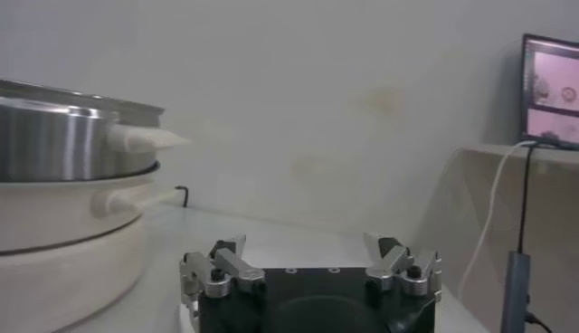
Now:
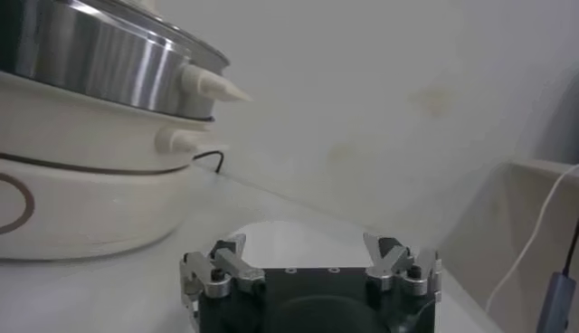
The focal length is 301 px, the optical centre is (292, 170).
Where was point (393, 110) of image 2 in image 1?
[345, 118]
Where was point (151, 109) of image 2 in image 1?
[86, 177]
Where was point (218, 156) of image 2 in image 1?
[182, 191]
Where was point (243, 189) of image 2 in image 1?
[212, 218]
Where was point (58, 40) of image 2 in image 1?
out of view
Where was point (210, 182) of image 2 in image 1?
[178, 217]
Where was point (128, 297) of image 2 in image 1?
out of view
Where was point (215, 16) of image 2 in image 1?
[158, 53]
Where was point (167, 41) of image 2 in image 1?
[91, 110]
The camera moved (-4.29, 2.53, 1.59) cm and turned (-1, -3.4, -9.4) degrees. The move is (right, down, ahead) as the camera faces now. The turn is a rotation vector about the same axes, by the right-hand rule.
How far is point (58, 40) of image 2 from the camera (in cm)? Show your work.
Same point in image 1: out of view, so can't triangulate
Depth by eye ≈ 20.2 cm
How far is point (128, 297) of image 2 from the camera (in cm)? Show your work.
Same point in image 1: out of view, so can't triangulate
Depth by eye ≈ 24.9 cm
